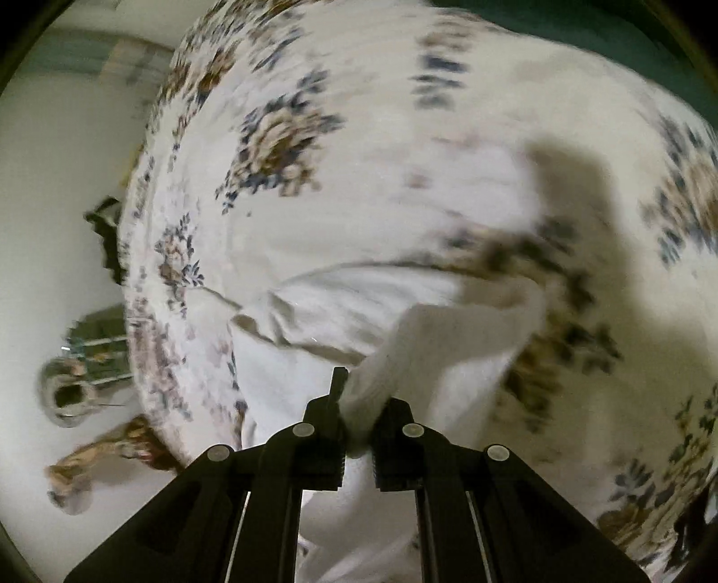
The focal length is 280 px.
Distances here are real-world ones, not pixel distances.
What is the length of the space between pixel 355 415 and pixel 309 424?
18 millimetres

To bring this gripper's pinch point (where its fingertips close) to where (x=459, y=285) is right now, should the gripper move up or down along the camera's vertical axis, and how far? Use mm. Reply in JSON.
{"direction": "up", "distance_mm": 55}

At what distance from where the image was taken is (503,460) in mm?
63

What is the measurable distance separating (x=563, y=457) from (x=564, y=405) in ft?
0.184

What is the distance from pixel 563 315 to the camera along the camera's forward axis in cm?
17.4

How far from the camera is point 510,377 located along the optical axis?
0.204m

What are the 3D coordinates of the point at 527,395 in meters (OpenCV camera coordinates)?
(0.147, 0.073, 0.195)

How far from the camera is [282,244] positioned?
30.9cm

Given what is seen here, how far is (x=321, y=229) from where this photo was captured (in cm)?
27.6

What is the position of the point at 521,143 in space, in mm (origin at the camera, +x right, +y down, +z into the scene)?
(130, -128, 158)

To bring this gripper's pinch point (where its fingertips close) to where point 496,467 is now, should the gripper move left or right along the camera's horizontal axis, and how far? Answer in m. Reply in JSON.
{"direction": "right", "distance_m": 0.039}

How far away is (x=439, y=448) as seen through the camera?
2.76 inches

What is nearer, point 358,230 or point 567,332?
point 567,332

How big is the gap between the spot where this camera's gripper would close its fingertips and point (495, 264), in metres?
0.150

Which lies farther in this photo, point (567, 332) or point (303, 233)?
point (303, 233)

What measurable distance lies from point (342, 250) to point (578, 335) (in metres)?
0.227

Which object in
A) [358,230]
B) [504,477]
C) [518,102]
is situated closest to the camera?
[504,477]

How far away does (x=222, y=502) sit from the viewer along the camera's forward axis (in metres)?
0.053

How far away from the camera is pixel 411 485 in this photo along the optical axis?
6.6cm

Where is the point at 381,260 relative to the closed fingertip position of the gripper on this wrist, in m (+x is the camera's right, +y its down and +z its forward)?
(0.023, -0.080, 0.115)

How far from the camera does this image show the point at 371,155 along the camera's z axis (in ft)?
0.754

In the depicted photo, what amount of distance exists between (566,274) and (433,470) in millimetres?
192

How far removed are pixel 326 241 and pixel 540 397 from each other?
0.818 ft

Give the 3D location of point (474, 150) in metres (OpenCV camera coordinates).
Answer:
(0.095, -0.125, 0.180)

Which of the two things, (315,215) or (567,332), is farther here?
(315,215)

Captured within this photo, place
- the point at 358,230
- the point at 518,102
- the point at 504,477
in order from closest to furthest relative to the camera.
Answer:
the point at 504,477 < the point at 518,102 < the point at 358,230

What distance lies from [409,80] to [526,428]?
0.336 metres
